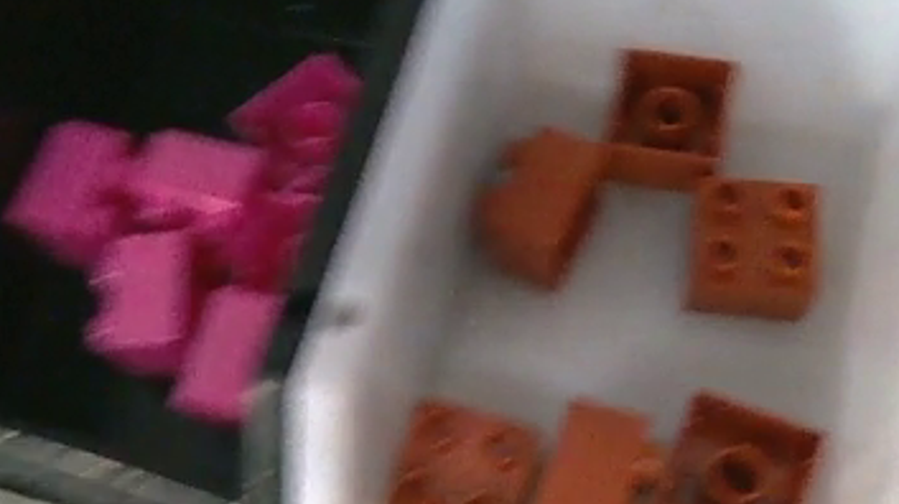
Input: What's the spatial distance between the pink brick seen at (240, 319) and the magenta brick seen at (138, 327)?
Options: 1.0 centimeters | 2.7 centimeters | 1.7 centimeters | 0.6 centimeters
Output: 2.7 centimeters
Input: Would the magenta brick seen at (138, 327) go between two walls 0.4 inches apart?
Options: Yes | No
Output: No
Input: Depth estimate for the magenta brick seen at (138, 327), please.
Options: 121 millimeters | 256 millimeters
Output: 256 millimeters
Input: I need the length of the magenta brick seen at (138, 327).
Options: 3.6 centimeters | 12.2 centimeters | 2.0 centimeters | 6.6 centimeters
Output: 3.6 centimeters
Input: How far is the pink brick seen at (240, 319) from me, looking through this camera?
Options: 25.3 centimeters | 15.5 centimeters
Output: 25.3 centimeters
